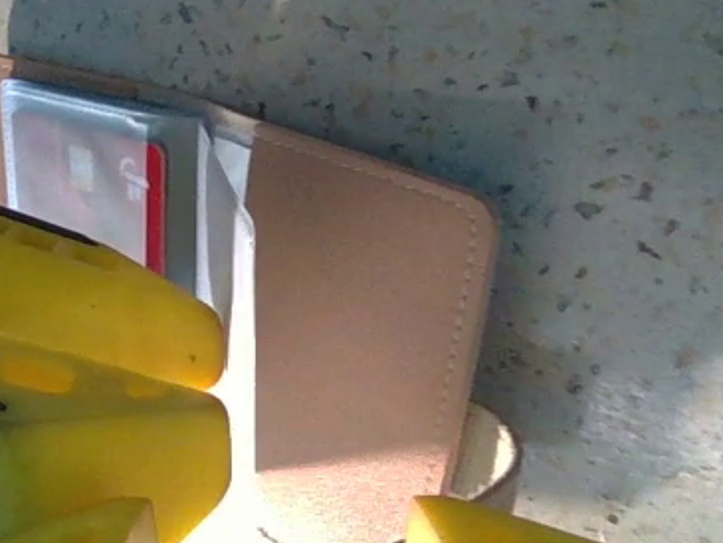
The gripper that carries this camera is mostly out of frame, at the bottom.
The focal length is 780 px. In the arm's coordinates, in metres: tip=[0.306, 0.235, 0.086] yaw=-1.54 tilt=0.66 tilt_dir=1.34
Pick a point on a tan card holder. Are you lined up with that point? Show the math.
Tan card holder: pixel (375, 254)
Spot straight below the gripper: (508, 332)
Offset right in the picture ≈ -0.025 m
Offset up in the picture ≈ 0.014 m
Picture right, in the arm's axes = (cos(yaw), sin(yaw)) = (cos(-1.54), sin(-1.54)) = (0.031, -1.000)
Picture up, in the arm's axes = (-sin(yaw), cos(yaw)) = (1.000, 0.031)
Move = offset right × picture right + offset up × picture up = -0.025 × (0.031, -1.000) + 0.014 × (1.000, 0.031) = (0.013, 0.025) m
New position = tip + move = (0.306, 0.235) + (0.013, 0.025) = (0.319, 0.260) m
Length of the move = √(0.013² + 0.025²) = 0.028 m
Lined up (within 0.02 m)? 0.028 ≥ 0.02, so no
